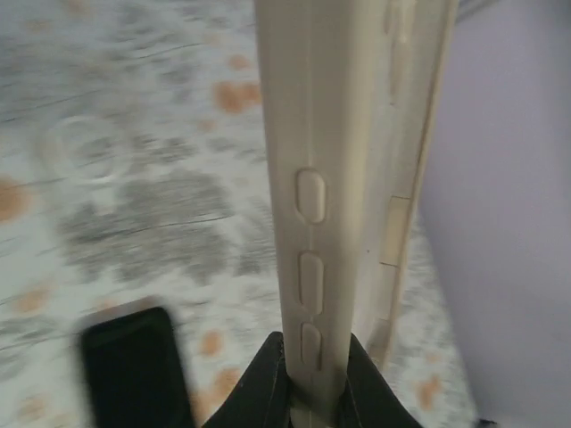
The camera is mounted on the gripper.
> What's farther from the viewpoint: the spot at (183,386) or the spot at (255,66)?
spot at (255,66)
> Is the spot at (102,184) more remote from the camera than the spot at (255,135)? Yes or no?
No
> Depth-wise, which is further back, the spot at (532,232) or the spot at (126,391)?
spot at (532,232)
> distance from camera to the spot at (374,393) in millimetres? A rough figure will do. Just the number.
61
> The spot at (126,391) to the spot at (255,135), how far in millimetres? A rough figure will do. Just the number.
282
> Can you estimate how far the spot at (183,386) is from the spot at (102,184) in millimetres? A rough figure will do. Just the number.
168
